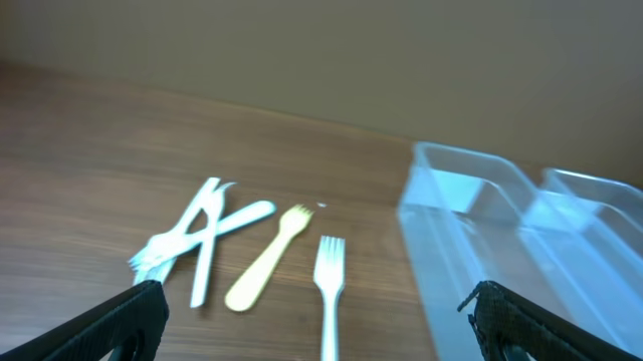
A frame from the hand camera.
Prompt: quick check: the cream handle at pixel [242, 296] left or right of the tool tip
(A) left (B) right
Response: A

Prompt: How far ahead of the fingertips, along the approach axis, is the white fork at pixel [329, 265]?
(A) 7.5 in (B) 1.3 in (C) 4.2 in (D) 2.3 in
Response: A

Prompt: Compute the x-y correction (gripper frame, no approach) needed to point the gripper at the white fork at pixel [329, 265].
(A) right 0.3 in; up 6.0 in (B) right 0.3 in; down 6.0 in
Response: B

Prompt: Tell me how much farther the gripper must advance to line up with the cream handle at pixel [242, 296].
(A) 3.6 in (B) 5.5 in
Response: B

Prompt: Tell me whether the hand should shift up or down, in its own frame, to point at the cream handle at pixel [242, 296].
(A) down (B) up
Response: A

